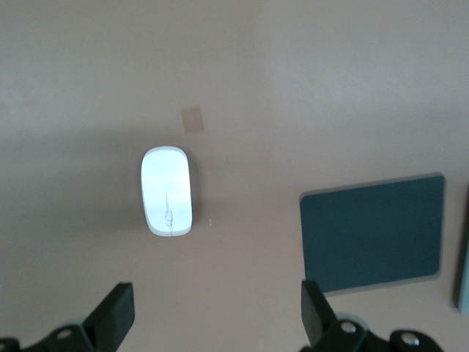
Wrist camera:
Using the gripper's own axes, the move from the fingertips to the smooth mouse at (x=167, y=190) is 3.0 in to the left, 1.2 in up and 7.7 in forward.
